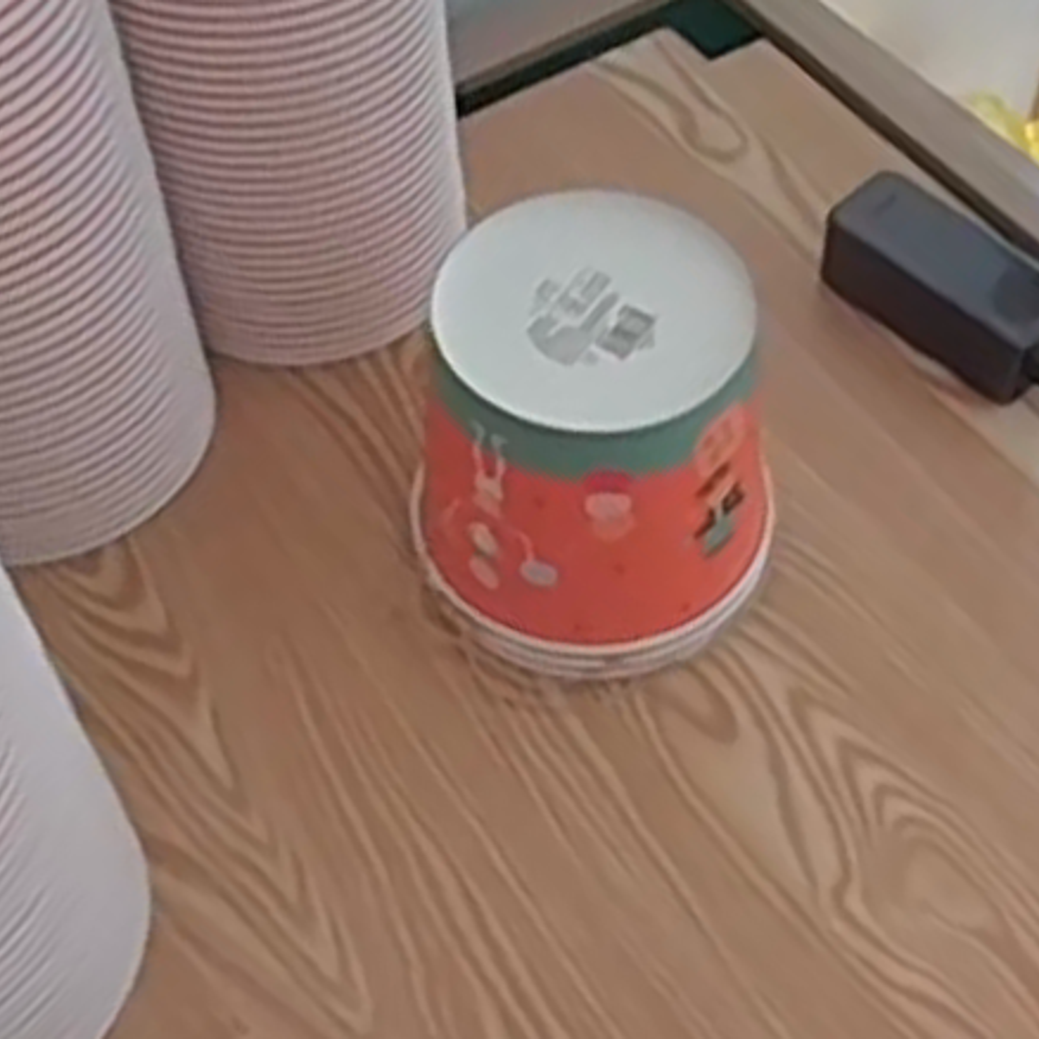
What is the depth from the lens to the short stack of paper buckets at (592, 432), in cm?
71.7
